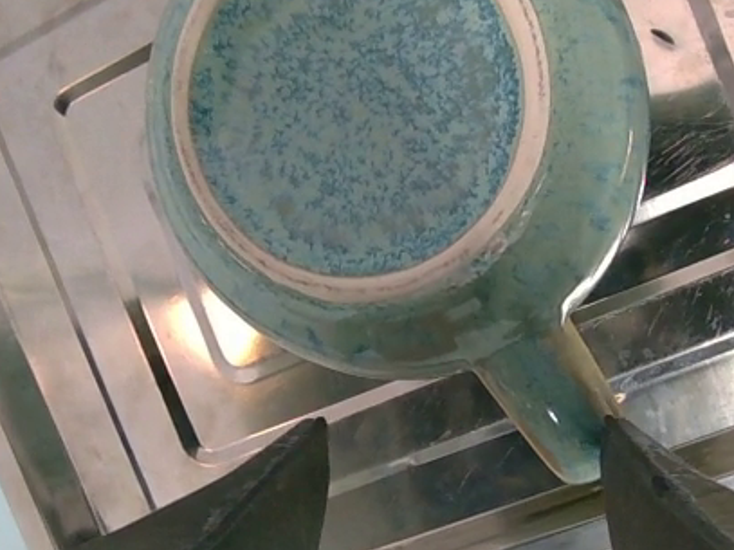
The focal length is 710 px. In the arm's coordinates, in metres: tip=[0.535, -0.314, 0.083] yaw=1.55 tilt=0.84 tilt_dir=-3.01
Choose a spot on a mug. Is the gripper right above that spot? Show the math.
Mug: at (397, 103)
Spot straight below the gripper: (502, 399)
Offset right in the image ≈ -0.008 m
Offset up in the image ≈ 0.064 m
Image right, in the arm's axes = (cos(yaw), sin(yaw)) = (cos(1.55), sin(1.55)) = (0.021, 1.000)
Image up, in the arm's axes = (-sin(yaw), cos(yaw)) = (-1.000, 0.021)
Move = offset right * image right + offset up * image up = -0.008 * (0.021, 1.000) + 0.064 * (-1.000, 0.021) = (-0.064, -0.007) m
Goal = tip + move = (0.535, -0.314) + (-0.064, -0.007) = (0.471, -0.321) m
Distance to move = sqrt((-0.064)^2 + (-0.007)^2) = 0.064 m
Lined up (within 0.02 m)? 0.064 >= 0.02, so no
